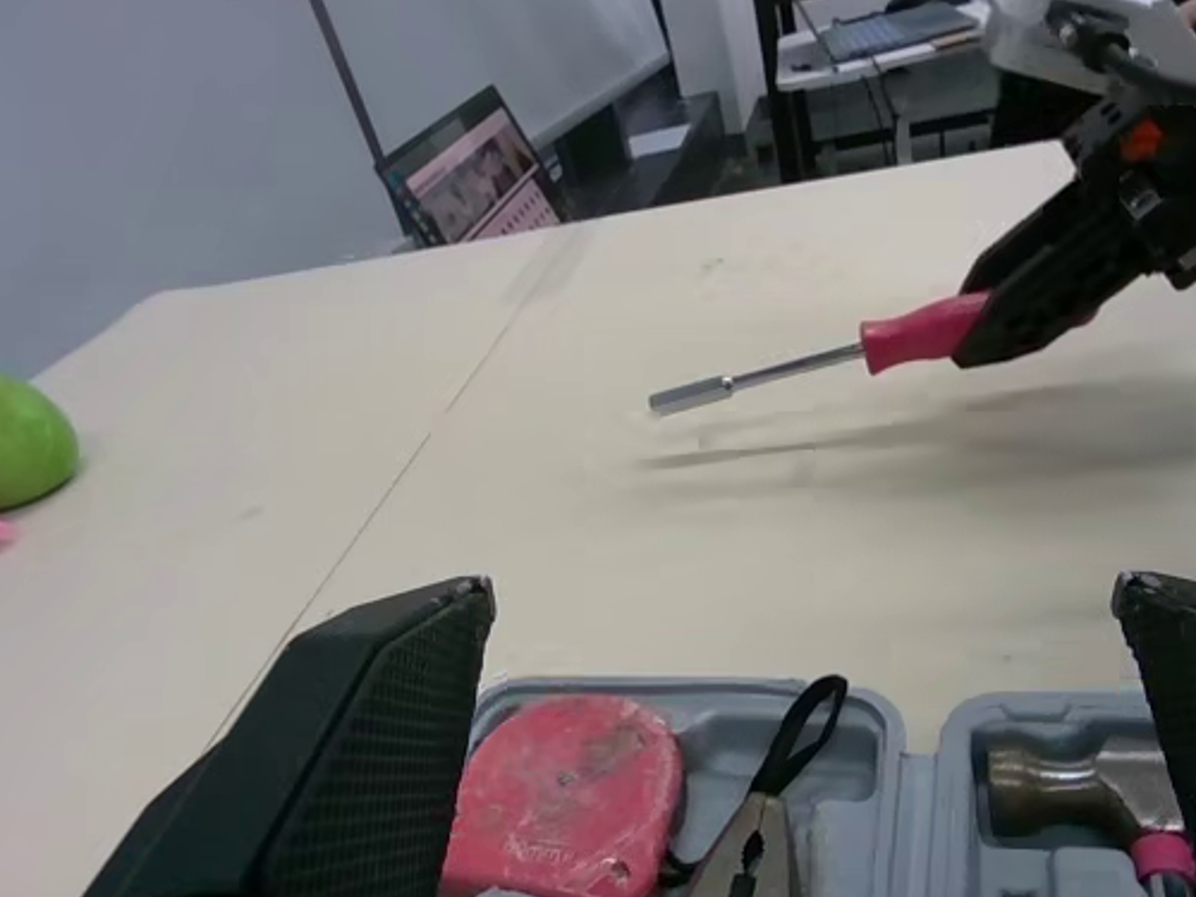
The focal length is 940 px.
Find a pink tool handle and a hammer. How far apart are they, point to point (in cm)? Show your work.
Pink tool handle: at (931, 333), depth ≈ 33.8 cm
Hammer: at (1111, 790), depth ≈ 20.5 cm
Gap across the image ≈ 12.8 cm
Depth gap = 33.8 - 20.5 = 13.3 cm
Straight-line distance = √(gap across the image² + depth gap²) = √(12.8² + 13.3²) = 18.5 cm
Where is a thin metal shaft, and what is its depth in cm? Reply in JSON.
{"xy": [714, 388], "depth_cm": 38.6}
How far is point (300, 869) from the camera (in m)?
0.060
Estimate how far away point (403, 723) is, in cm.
7.7
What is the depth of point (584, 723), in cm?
24.3
